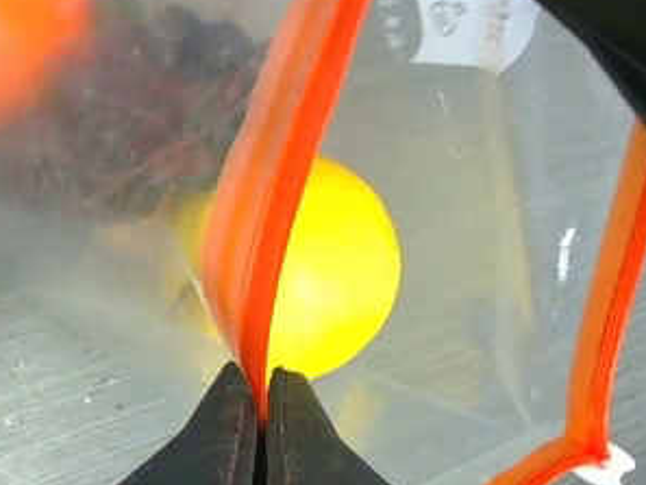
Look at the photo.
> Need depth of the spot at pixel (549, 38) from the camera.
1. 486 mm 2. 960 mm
1
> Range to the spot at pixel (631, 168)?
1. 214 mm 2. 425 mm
1
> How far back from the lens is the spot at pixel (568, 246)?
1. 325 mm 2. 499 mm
2
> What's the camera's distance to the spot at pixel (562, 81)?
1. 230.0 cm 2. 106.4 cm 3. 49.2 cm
3
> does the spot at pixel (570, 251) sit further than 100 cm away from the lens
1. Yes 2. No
2
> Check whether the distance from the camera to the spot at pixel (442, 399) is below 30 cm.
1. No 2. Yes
1
